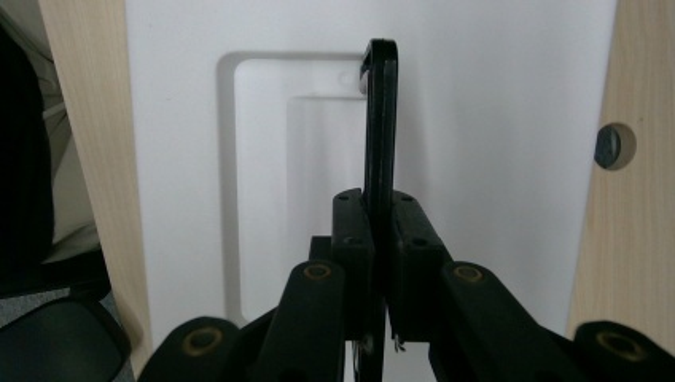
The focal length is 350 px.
Work out how far point <470, 121> is from the thin black handle at <381, 120>. Measure in inches. No need to be exact. Digits only.
4

Compare the depth of the thin black handle at <381, 120> and point <26, 145>. Which is farther?
point <26, 145>

Please tell me the depth of point <93, 253> as seen from the camera. Measure in inches. No need to be exact. Digits only.
19

Could you tell me how far apart point <386, 204> and point <32, 104> really are, in inches? No need to be exact. Digits only.
18

Measure the straight-line distance from point <26, 145> to point <67, 214>. Measure in inches. No need to be exact. Digits only.
3

How much more depth does point <67, 214> have than point <507, 322>, in inches? No need to be exact. Digits only.
13

i need the depth for point <386, 204>
Measure in inches. No need to be exact. Digits only.
4

How far from the camera would you say point <470, 121> is, in inches? No need to be exact. Digits only.
6

